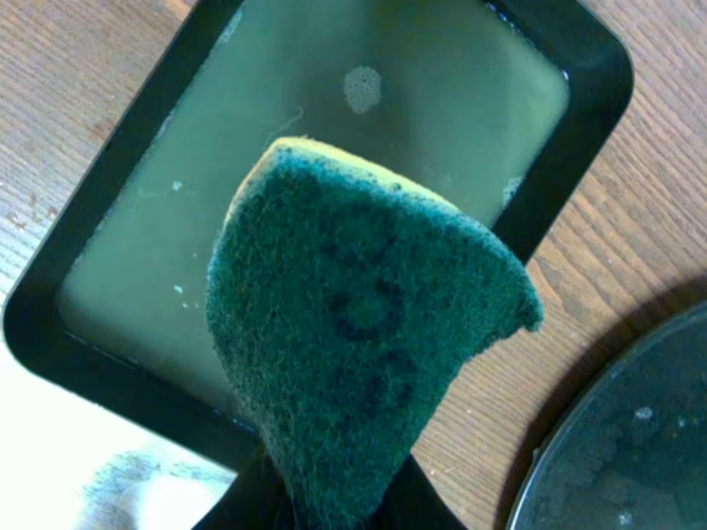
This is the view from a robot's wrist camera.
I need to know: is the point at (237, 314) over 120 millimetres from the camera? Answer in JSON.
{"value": false}
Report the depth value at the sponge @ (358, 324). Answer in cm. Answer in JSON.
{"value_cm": 6.2}
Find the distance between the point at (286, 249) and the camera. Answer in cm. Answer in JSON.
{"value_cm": 6.2}
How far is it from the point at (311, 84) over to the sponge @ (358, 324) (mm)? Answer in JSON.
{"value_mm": 200}
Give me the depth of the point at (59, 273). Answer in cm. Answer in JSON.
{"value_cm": 20.9}
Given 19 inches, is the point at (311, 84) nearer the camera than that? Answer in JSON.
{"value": true}
